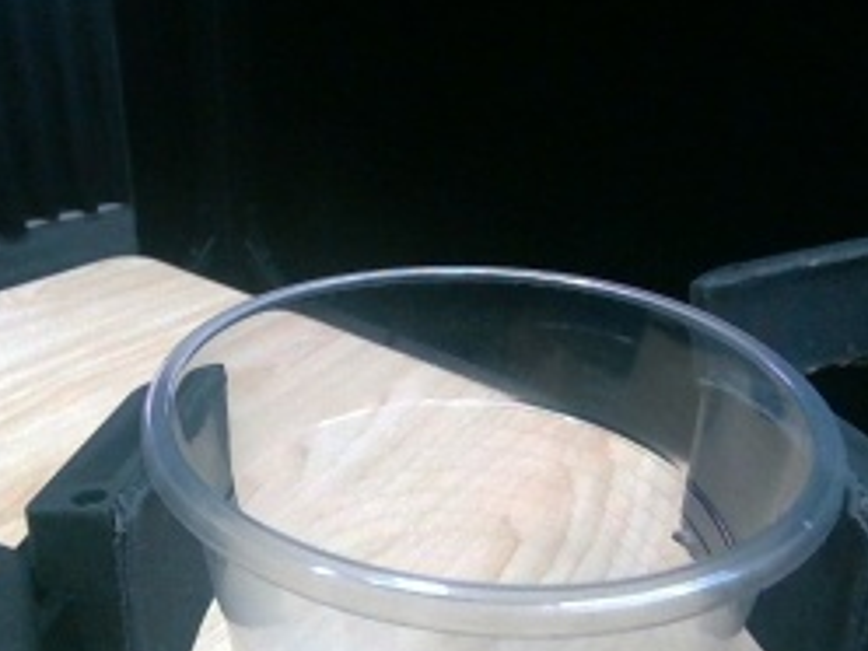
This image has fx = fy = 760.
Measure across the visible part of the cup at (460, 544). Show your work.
Real size: about 5.3 cm
Edge pixels: (204, 544), (817, 544)
Apparent size = 817 - 204 = 613 px
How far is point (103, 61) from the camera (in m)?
2.233
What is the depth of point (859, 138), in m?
0.717
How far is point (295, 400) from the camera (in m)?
0.117
